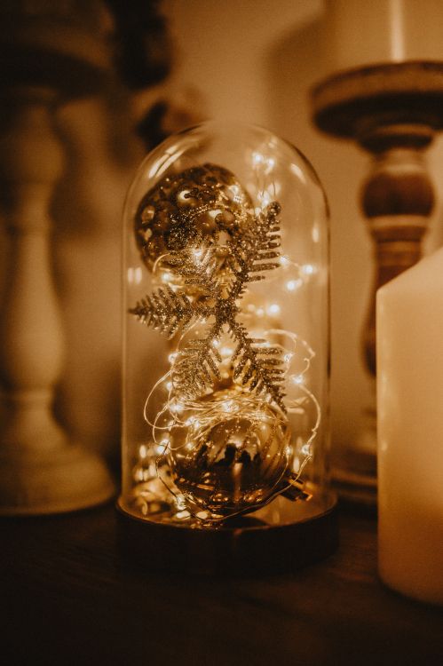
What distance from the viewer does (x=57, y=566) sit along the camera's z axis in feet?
1.52

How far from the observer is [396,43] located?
544 mm

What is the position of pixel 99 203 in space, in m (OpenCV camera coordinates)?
(-0.16, -0.17, 0.79)

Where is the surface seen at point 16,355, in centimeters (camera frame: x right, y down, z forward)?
(-23, 3, 66)

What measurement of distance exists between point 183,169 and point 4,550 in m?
0.37

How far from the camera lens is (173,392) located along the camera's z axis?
1.56 feet

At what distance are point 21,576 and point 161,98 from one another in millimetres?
614

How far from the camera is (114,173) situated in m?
0.80

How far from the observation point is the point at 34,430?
0.66 metres

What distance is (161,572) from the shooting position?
1.44 ft

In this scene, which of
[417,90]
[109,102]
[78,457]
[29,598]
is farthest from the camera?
[109,102]

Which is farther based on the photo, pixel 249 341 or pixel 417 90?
pixel 417 90

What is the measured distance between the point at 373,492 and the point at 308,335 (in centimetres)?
17

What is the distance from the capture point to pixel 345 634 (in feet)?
1.16

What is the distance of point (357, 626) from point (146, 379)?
0.30 m

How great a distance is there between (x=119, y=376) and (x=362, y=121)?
424 millimetres

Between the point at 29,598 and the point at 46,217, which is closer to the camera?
the point at 29,598

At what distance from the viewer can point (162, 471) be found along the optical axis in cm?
58

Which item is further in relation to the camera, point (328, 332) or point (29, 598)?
point (328, 332)

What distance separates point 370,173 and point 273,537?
1.27 feet

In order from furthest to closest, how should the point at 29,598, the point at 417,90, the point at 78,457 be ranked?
1. the point at 78,457
2. the point at 417,90
3. the point at 29,598

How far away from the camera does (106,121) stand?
0.81 metres

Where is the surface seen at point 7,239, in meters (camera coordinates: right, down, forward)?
(-0.25, -0.11, 0.69)
